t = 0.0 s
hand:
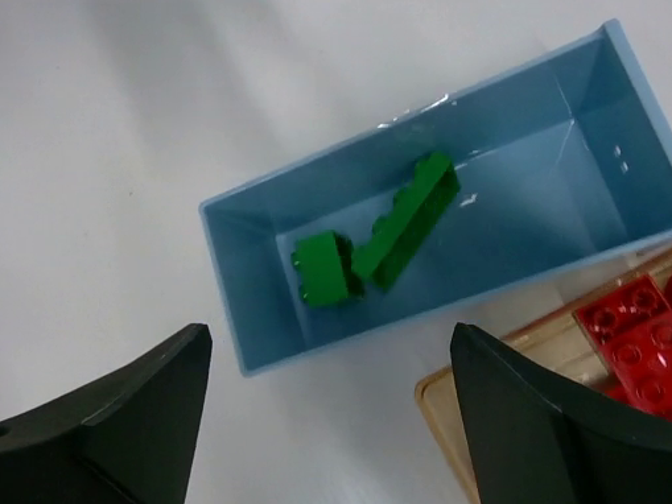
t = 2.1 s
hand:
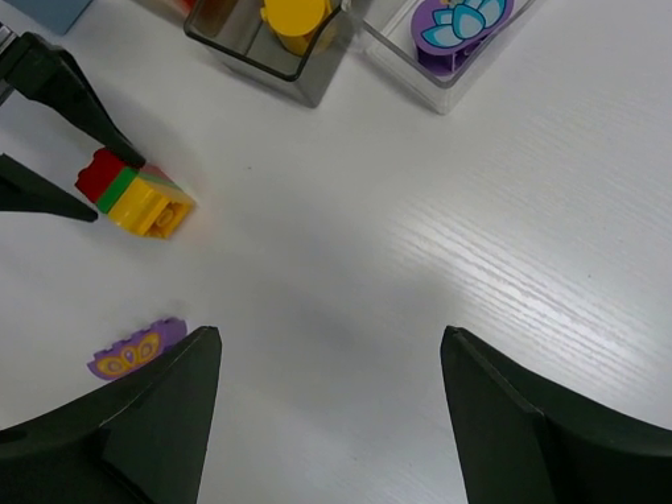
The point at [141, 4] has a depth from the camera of 15.2 inches.
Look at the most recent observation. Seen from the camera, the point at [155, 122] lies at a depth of 15.0 inches.
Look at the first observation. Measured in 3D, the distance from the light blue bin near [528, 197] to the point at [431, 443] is 4.9 inches.
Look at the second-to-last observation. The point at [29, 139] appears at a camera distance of 13.7 inches.
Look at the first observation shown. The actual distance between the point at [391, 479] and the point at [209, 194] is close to 7.1 inches.
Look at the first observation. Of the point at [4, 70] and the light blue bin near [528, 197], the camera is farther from the point at [4, 70].
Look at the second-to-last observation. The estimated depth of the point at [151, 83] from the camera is 12.7 inches.
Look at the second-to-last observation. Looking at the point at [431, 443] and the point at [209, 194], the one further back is the point at [209, 194].
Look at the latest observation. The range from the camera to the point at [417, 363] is 13.4 inches.
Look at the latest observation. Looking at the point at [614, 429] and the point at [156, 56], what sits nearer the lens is the point at [614, 429].
